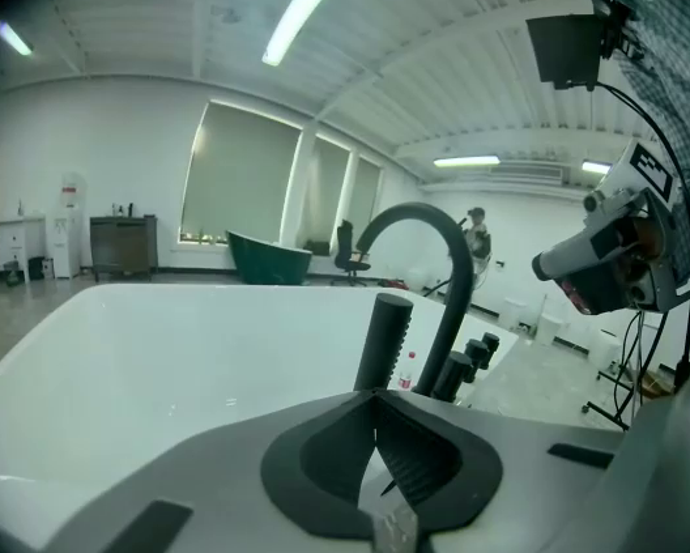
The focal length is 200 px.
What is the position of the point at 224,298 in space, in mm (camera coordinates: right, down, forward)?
(-433, 75, 655)

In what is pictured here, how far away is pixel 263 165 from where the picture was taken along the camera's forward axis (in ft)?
9.723

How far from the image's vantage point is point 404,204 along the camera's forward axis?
0.878ft

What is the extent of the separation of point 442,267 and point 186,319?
4.797 meters

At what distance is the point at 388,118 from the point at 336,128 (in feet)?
3.422

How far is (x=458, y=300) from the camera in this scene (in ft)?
0.667

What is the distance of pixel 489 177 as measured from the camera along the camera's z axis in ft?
9.868

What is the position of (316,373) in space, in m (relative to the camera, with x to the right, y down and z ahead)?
(-0.136, 0.443, 0.848)

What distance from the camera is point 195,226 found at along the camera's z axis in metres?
2.667

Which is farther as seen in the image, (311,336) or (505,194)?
(505,194)

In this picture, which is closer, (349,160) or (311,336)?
(311,336)

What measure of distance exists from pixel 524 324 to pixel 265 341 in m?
4.272

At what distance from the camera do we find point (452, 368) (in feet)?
0.907

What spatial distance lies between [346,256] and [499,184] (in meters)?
3.244

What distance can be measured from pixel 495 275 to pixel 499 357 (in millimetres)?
3868

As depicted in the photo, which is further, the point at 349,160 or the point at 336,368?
the point at 349,160

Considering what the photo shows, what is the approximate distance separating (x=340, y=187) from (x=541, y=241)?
3988 mm

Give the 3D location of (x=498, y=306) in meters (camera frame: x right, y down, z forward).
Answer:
(3.081, 0.582, 3.262)

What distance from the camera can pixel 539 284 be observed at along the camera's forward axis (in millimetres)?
2624

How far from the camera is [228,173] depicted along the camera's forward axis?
271.2cm

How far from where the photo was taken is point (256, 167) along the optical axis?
115.13 inches
